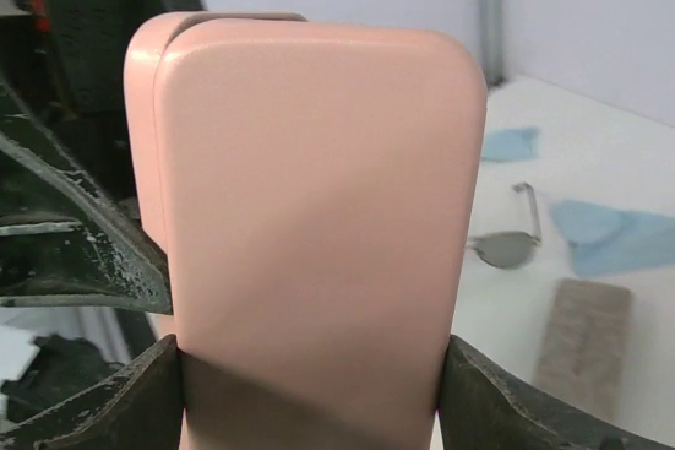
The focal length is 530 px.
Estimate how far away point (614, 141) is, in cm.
69.1
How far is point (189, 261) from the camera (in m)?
0.12
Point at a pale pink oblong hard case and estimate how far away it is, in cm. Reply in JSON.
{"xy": [317, 115], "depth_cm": 10.6}
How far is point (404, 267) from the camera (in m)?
0.12
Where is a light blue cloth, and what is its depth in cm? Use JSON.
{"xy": [620, 240], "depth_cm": 56.9}
